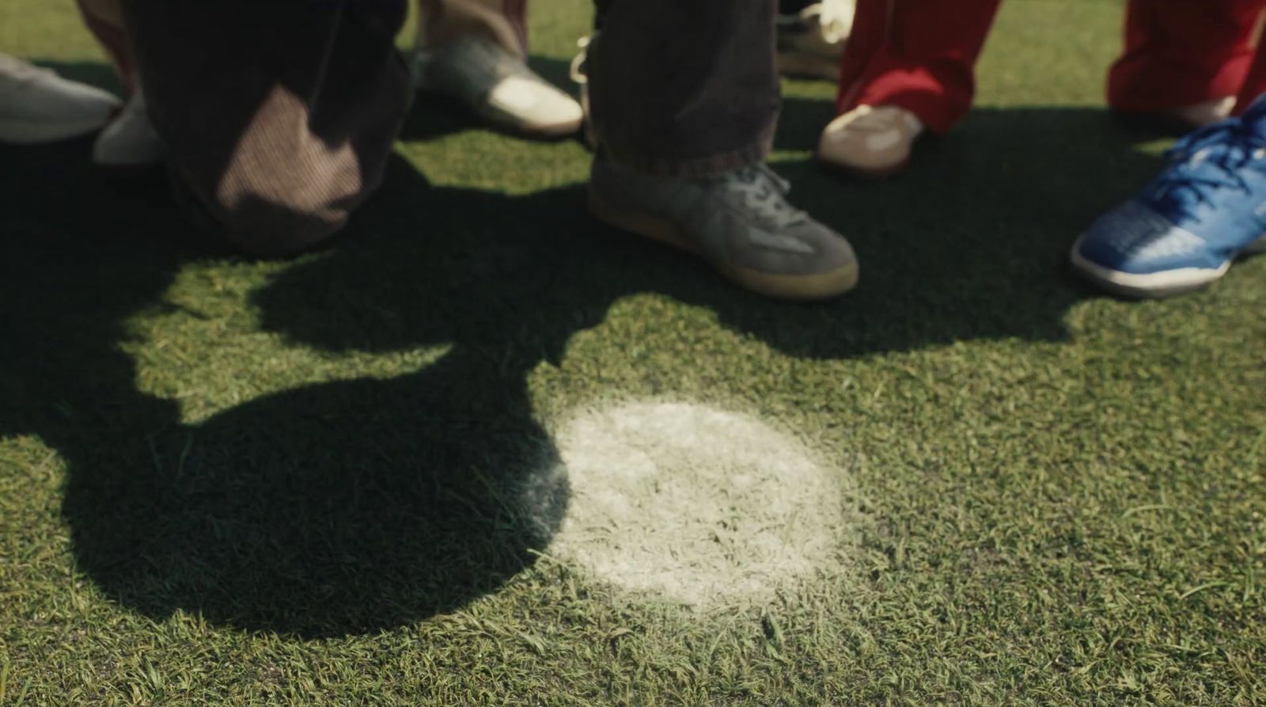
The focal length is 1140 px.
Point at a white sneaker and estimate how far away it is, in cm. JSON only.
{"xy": [497, 86], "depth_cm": 133.5}
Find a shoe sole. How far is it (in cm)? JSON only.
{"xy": [731, 272], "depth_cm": 104.1}
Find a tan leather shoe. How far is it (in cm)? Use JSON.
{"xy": [870, 139], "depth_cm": 123.4}
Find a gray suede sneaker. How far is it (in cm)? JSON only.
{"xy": [731, 228], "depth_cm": 103.6}
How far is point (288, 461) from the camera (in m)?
0.825
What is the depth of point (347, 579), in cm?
75.0
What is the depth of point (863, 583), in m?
0.767
